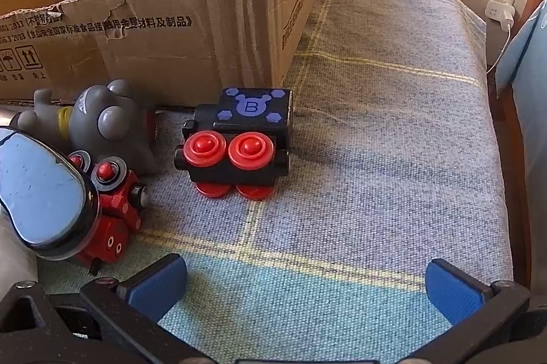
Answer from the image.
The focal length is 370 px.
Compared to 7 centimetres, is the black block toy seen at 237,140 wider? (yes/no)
No
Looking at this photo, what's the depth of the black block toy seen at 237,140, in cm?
15.8 centimetres
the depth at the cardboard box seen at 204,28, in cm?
15.8 centimetres
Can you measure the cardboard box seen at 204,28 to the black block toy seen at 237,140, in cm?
5.6 centimetres
